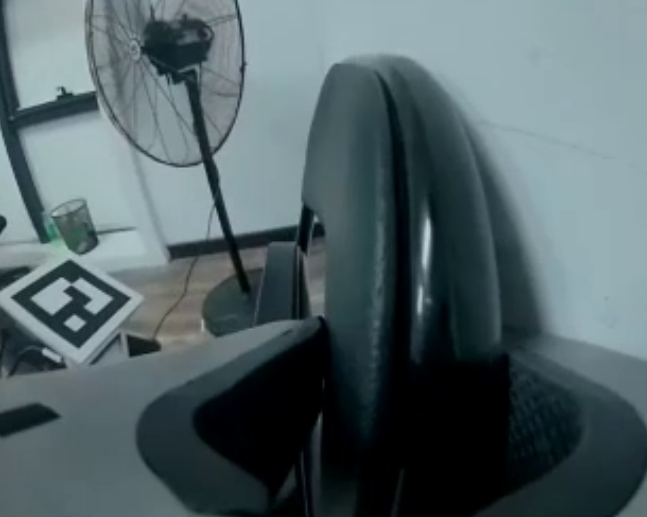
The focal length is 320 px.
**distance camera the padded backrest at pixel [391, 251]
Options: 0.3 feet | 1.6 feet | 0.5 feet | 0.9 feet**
0.3 feet

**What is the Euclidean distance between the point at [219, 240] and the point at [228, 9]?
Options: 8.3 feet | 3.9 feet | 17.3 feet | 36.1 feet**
3.9 feet

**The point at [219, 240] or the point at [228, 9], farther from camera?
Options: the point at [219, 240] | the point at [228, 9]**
the point at [219, 240]

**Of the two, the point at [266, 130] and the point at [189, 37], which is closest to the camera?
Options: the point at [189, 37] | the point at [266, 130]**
the point at [189, 37]

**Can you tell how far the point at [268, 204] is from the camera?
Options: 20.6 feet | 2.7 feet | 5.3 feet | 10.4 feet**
5.3 feet

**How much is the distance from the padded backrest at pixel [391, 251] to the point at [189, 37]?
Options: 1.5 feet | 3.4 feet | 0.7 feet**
3.4 feet

